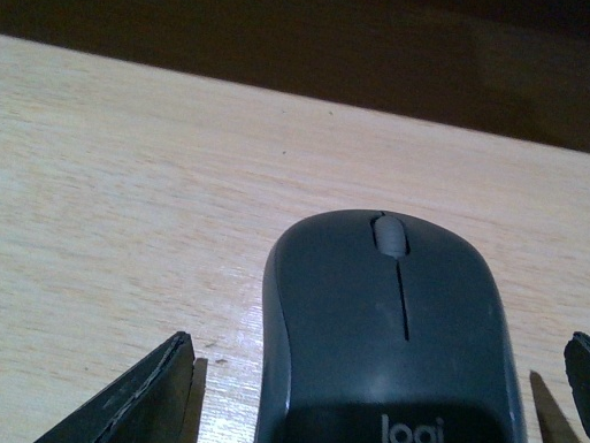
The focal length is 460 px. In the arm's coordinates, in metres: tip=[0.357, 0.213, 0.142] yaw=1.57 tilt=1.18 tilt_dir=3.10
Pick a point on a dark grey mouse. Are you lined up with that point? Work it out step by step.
Dark grey mouse: at (390, 358)
Going straight down, the gripper lands at: (374, 351)
Offset right in the picture ≈ 0.001 m
Offset up in the picture ≈ -0.007 m
Picture right, in the arm's axes = (cos(yaw), sin(yaw)) = (cos(1.57), sin(1.57)) = (0.001, 1.000)
Picture up, in the arm's axes = (-sin(yaw), cos(yaw)) = (-1.000, 0.001)
Move = offset right × picture right + offset up × picture up = 0.001 × (0.001, 1.000) + (-0.007) × (-1.000, 0.001) = (0.007, 0.001) m
New position = tip + move = (0.357, 0.213) + (0.007, 0.001) = (0.364, 0.214) m
Length of the move = √(0.007² + 0.001²) = 0.007 m
Lined up (within 0.02 m)? 0.007 < 0.02, so yes
